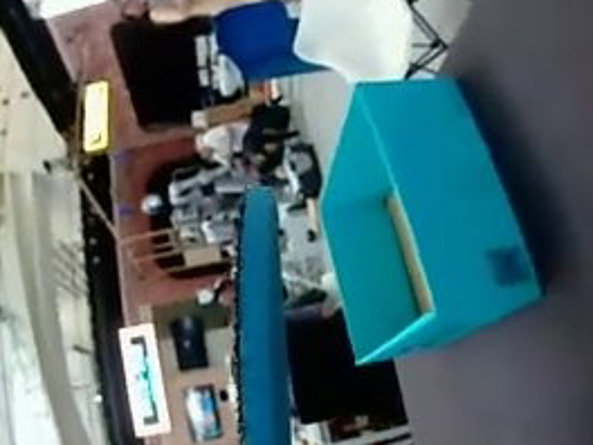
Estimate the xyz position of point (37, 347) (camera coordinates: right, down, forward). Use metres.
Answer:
(-3.809, 1.649, 6.011)

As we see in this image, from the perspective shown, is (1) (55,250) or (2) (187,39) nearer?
(2) (187,39)

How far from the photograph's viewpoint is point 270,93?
5.51 meters

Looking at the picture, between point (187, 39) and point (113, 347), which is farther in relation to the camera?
point (113, 347)

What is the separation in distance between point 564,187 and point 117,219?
296.55 inches

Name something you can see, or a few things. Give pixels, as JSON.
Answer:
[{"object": "insole", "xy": [263, 371]}]

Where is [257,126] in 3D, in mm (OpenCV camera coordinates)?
(-405, -1032, 4992)

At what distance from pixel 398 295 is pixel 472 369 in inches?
8.41

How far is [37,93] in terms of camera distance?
6.24 meters

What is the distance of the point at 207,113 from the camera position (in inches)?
216.86

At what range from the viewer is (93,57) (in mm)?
6598

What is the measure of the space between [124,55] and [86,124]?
1146mm

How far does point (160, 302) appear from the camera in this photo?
288.51 inches

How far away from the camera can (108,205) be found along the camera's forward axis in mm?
7424

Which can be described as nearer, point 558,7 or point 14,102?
point 558,7

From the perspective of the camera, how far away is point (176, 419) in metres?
6.64

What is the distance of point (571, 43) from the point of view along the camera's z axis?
369mm

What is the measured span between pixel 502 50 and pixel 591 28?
0.14 meters
